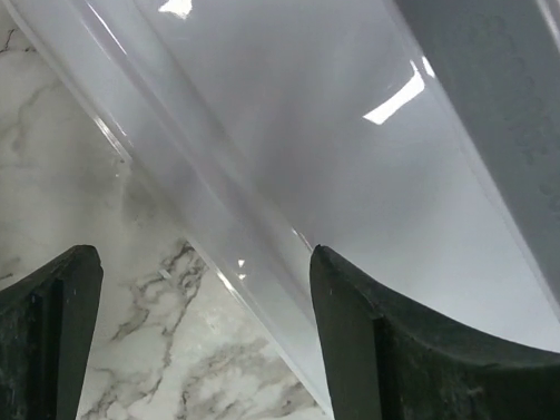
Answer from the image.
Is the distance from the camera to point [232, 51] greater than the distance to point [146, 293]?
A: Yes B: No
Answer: B: No
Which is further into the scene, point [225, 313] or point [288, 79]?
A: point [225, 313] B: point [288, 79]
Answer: A: point [225, 313]
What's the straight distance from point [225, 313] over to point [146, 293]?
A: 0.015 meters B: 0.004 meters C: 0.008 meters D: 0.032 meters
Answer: D: 0.032 meters
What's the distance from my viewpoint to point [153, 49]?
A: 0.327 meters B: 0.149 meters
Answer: B: 0.149 meters
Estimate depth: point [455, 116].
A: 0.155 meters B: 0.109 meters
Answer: A: 0.155 meters
